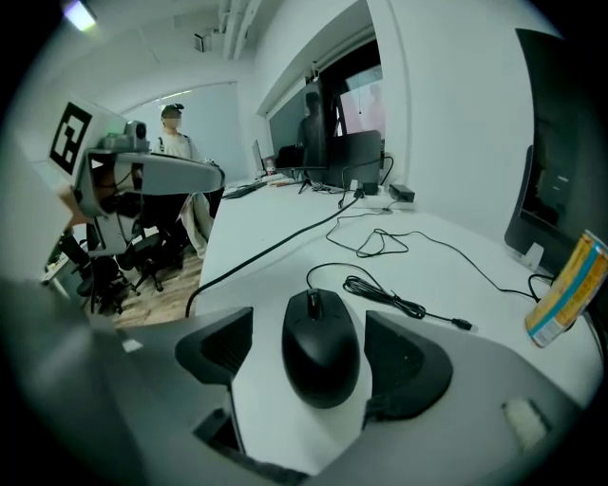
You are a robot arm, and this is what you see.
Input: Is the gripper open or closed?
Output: Open
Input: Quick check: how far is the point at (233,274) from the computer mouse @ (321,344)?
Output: 0.178 m
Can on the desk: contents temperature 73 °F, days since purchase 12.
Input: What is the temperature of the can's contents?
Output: 73 °F
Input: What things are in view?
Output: Mouse, cables, can, monitors, desk, chairs, person, gripper
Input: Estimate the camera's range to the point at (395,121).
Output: 0.381 m
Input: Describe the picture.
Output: A wide-angle view from a gripper shows its jaws on either side of a black item on a white desk, with screens along the wall and a person standing in the background.
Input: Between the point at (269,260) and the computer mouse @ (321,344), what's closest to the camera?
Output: the computer mouse @ (321,344)
